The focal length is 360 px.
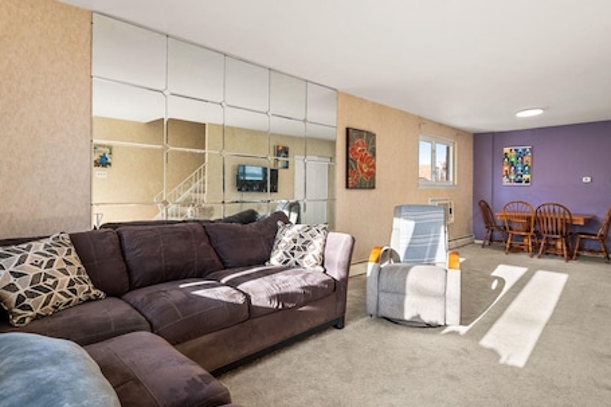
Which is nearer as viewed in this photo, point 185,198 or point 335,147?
point 185,198

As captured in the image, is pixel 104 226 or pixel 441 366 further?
pixel 104 226

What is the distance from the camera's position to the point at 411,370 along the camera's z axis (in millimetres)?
2273

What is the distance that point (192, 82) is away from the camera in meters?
3.16

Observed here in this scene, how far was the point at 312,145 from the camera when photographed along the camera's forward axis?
13.7ft

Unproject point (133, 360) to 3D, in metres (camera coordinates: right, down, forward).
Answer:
(-0.67, 0.62, 1.54)

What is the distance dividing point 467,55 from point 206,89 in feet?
7.74

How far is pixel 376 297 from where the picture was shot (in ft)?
10.3

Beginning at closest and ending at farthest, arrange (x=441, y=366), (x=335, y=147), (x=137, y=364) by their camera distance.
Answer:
(x=137, y=364)
(x=441, y=366)
(x=335, y=147)

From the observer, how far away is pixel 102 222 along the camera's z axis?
9.16 ft

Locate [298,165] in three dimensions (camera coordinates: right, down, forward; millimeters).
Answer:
(-55, -424, 4040)

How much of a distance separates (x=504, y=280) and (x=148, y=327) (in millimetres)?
4043

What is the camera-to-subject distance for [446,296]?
9.46ft

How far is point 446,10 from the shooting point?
2330mm

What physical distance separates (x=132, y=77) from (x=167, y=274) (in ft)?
5.01

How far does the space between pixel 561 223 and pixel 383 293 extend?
4297mm

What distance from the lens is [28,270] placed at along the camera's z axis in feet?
6.61

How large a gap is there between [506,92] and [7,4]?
4.68m

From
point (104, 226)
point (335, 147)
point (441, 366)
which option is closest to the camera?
point (441, 366)

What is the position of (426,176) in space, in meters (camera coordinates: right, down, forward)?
(2.16, -0.48, 6.25)

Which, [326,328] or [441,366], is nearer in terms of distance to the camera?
[441,366]

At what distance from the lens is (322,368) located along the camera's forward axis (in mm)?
2342

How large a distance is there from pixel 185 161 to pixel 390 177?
316 cm
